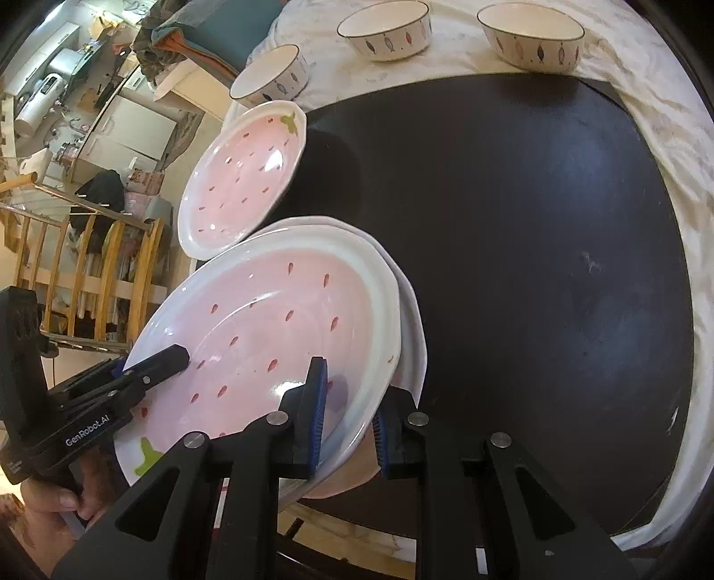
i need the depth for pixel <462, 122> I'd say 6.8 in.
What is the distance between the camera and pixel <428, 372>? That's 6.2 in.
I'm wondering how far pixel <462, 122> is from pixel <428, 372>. Somewhere around 7.5 in.
